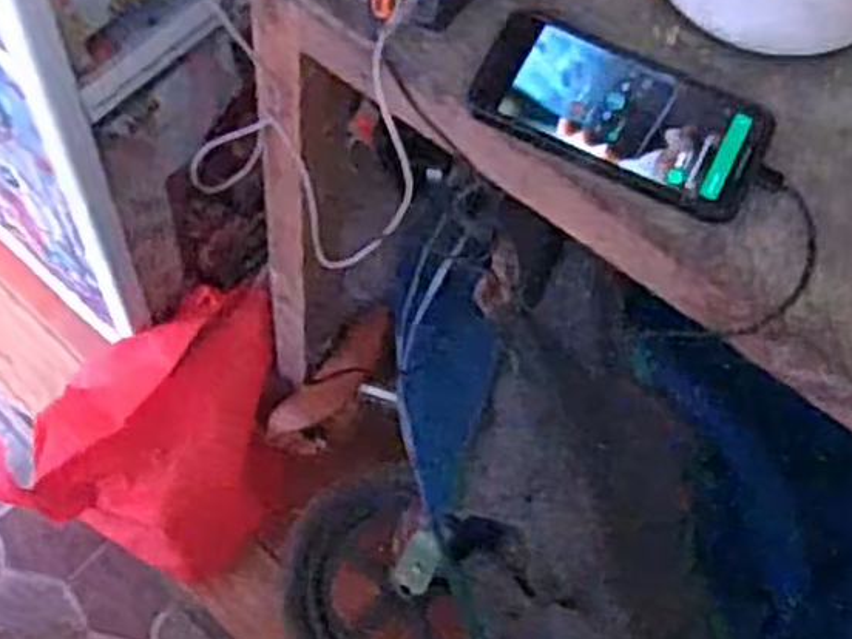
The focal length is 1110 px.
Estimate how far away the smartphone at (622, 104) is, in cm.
61.6
